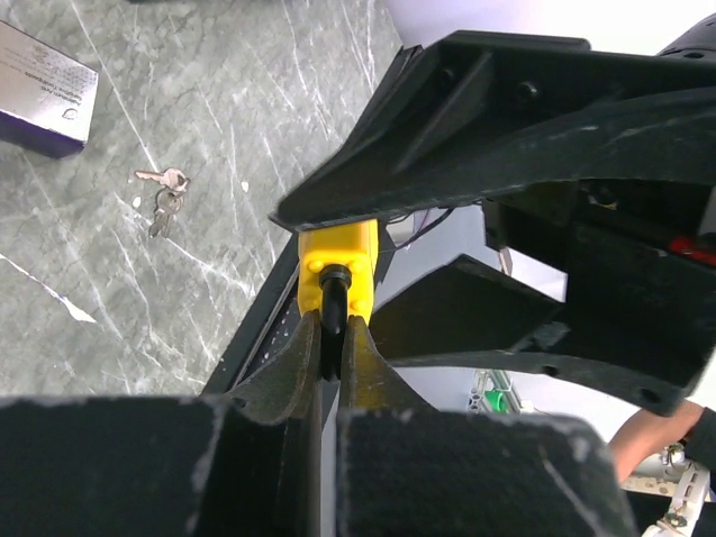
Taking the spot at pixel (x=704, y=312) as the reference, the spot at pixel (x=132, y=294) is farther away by 0.181 meters.
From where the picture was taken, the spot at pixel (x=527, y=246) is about 0.192 meters away.
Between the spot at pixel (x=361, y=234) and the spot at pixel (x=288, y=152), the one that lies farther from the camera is the spot at pixel (x=288, y=152).
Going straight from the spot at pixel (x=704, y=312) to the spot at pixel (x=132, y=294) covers 0.321 meters.
